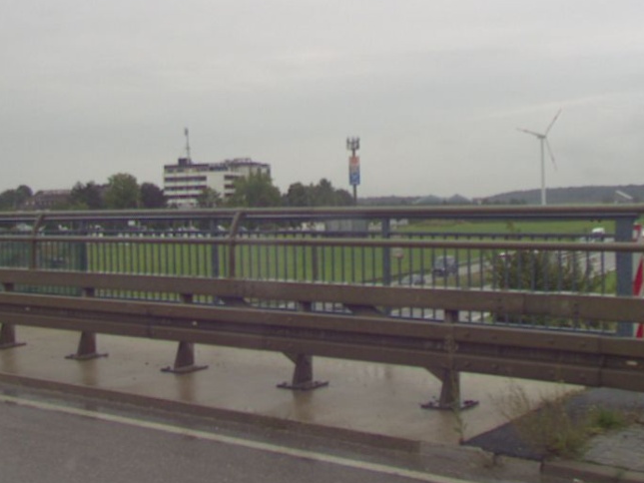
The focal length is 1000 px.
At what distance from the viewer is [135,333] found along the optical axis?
8.62m

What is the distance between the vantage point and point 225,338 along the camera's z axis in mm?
7990

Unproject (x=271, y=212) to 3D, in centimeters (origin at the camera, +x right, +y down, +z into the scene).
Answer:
(-43, -24, 823)

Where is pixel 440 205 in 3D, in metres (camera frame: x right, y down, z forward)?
(0.84, -0.26, 7.27)

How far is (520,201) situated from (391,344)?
4.26 ft

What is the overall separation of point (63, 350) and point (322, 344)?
3546 millimetres

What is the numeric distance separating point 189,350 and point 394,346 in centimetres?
321

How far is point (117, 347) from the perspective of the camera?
9794 millimetres

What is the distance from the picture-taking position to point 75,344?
1014cm

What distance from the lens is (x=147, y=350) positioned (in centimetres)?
968

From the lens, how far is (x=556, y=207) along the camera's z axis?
6786 mm

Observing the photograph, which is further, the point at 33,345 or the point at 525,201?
the point at 33,345

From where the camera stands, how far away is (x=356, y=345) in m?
7.19

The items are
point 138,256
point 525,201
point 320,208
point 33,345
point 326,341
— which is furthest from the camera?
point 138,256

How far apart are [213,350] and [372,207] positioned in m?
2.62

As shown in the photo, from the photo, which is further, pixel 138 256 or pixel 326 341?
pixel 138 256

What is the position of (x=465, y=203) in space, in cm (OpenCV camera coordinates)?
(101, -27, 720)

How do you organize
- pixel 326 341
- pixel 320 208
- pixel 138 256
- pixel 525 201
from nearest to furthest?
1. pixel 525 201
2. pixel 326 341
3. pixel 320 208
4. pixel 138 256

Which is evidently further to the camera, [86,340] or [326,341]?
[86,340]

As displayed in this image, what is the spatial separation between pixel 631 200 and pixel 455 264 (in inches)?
145

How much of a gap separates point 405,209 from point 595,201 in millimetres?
1437

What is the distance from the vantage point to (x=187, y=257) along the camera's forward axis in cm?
1228

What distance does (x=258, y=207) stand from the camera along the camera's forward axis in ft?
27.3
